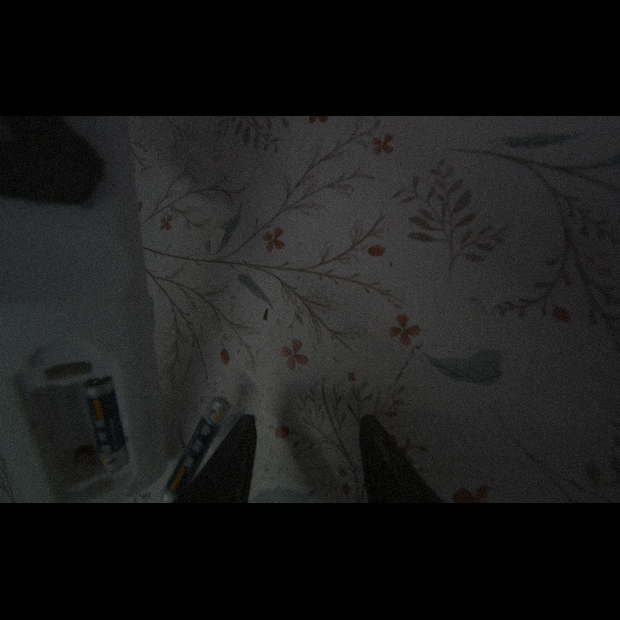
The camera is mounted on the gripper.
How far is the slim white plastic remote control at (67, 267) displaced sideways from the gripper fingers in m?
left: 0.076
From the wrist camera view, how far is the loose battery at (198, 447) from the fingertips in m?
0.052
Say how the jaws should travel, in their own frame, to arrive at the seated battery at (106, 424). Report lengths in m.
left: 0.083, up: 0.005 and back: 0.002
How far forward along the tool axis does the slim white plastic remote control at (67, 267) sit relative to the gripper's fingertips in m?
0.006
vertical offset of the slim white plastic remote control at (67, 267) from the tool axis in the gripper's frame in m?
up: 0.066
